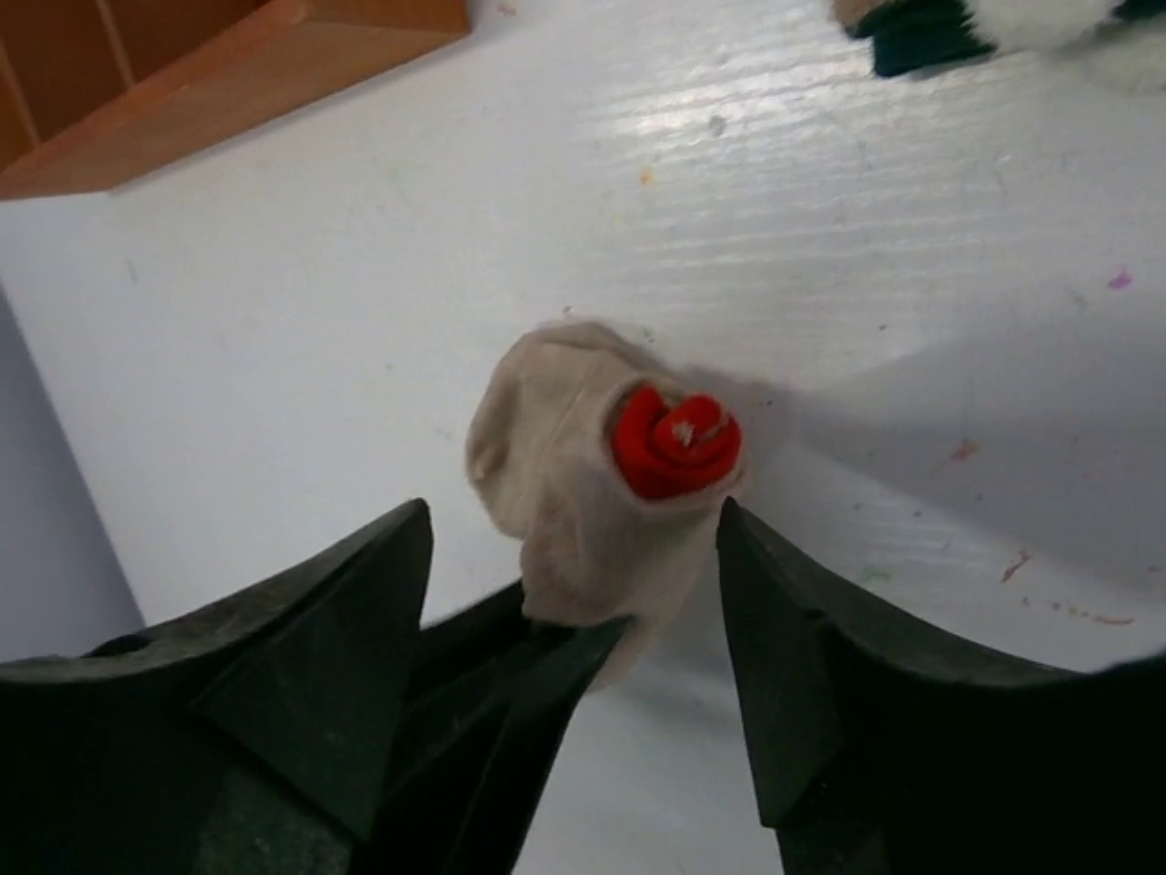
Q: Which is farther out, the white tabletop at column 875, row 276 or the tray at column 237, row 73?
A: tray
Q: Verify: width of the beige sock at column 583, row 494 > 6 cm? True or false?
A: True
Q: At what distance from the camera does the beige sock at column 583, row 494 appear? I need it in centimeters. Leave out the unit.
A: 16.3
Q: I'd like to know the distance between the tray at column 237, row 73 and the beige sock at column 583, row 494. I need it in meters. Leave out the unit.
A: 0.140
